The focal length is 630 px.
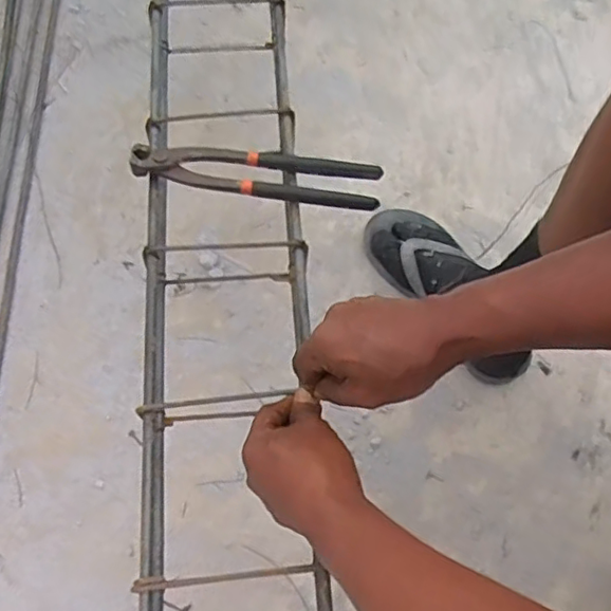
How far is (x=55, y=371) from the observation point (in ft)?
2.421

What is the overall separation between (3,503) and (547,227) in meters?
0.625

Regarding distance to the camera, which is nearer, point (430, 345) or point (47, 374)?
point (430, 345)

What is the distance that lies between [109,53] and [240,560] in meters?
0.726

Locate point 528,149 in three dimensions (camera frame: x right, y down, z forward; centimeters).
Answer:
(31.5, -22.1, 89.9)

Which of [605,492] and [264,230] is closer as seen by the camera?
[605,492]

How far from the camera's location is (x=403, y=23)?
996 mm

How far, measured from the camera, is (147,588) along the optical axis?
44.5 cm

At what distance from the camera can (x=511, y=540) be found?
2.275 feet

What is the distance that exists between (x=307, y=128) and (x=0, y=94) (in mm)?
433

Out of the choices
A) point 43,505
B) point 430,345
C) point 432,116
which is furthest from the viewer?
point 432,116

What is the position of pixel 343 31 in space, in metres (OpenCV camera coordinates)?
(0.058, -0.425, 0.982)

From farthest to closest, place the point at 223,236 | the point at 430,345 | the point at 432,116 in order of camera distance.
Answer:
the point at 432,116
the point at 223,236
the point at 430,345

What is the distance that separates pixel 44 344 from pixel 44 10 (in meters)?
0.539

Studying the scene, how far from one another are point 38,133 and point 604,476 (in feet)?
2.750

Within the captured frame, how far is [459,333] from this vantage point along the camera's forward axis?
1.219ft

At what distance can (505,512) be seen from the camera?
2.298ft

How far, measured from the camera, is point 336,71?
939 mm

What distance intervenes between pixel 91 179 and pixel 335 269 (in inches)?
13.63

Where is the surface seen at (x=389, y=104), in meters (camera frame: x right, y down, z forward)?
(0.123, -0.296, 0.931)

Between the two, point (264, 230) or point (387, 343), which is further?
point (264, 230)

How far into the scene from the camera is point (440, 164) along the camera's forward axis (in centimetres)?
88.6

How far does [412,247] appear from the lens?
784 mm
